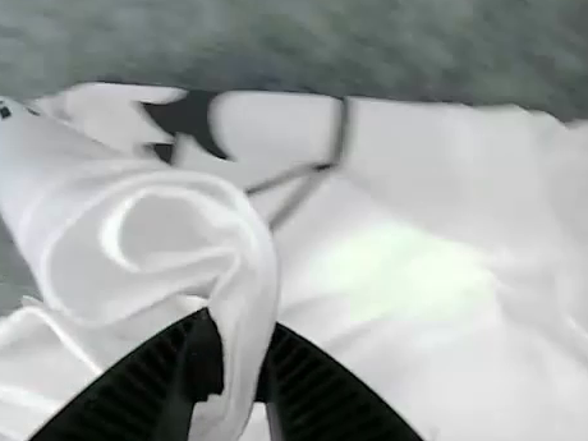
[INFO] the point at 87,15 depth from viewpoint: 186mm
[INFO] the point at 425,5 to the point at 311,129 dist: 53mm
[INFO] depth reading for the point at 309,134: 190mm
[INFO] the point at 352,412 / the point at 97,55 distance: 146mm
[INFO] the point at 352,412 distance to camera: 96mm
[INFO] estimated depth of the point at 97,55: 189mm
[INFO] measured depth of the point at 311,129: 190mm
